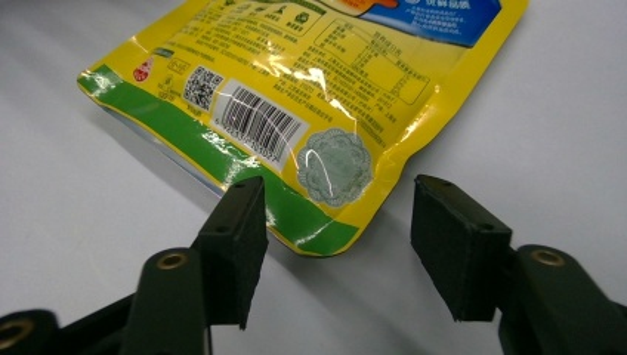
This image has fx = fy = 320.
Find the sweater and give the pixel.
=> This photo doesn't show any sweater.
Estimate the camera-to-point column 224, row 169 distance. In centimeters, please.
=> 11 centimetres from the camera.
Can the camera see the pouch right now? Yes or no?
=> Yes
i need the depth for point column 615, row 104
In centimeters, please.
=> Looks like 13 centimetres.
